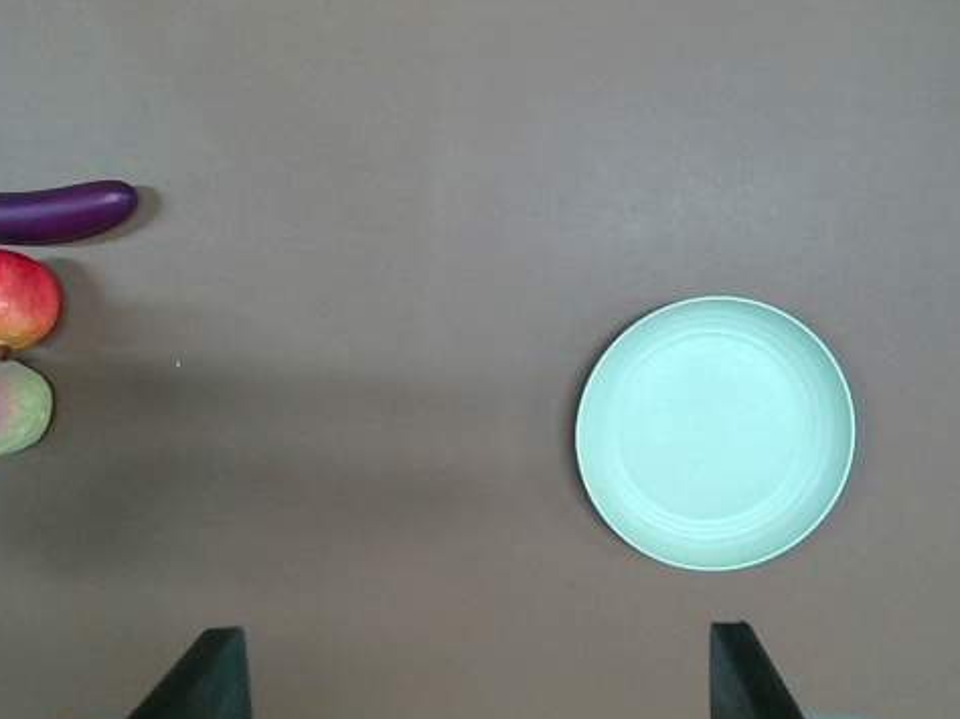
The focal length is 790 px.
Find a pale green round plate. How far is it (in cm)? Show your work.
Position in the image: (717, 412)
Edge pixels: (576, 433), (853, 433)
Apparent size = 853 - 576 = 277 px
Actual size ≈ 22.5 cm
Depth = focal length · actual size / apparent size = 790 · 22.5 / 277 = 64.2 cm
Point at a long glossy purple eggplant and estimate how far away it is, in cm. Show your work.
Position in the image: (47, 217)
Edge pixels: (7, 193), (9, 244)
Apparent size = √((9 - 7)² + (244 - 193)²) = 51 px
Actual size ≈ 4.0 cm
Depth = focal length · actual size / apparent size = 790 · 4.0 / 51 = 62.0 cm
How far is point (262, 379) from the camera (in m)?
0.66
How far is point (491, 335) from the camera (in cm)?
64.9
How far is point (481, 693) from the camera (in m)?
0.68
